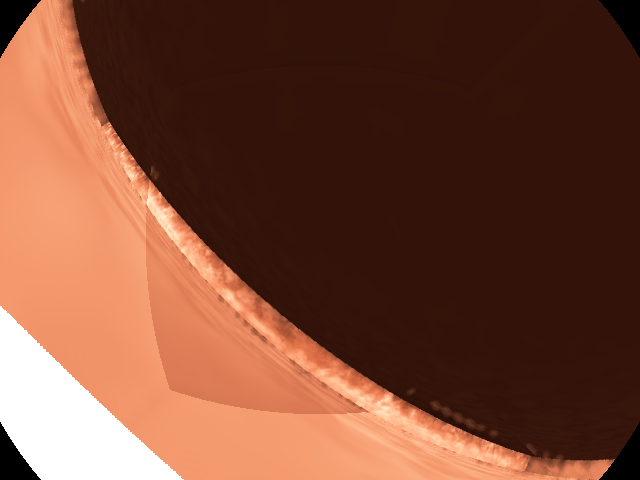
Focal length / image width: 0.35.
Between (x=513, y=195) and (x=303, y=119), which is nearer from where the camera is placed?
(x=513, y=195)

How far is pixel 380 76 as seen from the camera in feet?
0.222

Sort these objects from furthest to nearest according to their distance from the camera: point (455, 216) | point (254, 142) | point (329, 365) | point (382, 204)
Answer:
point (329, 365)
point (254, 142)
point (382, 204)
point (455, 216)

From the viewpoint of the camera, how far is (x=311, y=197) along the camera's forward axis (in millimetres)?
154

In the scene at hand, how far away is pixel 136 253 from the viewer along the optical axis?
0.054 m

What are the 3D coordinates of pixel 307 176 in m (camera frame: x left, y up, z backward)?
(0.008, 0.041, -0.141)

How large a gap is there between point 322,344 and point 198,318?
0.665 meters

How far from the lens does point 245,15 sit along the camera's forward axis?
70mm

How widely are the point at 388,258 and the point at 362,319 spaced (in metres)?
0.144

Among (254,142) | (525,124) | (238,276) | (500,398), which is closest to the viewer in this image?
(525,124)

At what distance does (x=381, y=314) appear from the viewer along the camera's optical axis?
21.5cm

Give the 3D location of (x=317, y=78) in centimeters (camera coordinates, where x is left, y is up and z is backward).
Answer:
(0.1, 7.5, -8.4)

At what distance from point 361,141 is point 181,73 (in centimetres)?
18.9

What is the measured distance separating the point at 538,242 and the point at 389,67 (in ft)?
0.315

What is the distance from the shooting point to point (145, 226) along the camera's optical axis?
0.458 ft

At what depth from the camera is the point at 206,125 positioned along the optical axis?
175mm

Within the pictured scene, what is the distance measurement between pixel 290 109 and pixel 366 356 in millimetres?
443

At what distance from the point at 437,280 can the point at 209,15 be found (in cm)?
23.0

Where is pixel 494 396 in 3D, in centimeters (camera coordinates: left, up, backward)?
(-23.8, -21.3, -18.1)

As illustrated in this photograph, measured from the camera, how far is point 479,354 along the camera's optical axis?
147mm

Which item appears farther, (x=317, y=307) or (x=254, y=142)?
(x=317, y=307)

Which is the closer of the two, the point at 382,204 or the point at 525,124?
the point at 525,124

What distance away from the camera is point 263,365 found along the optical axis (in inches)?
3.66
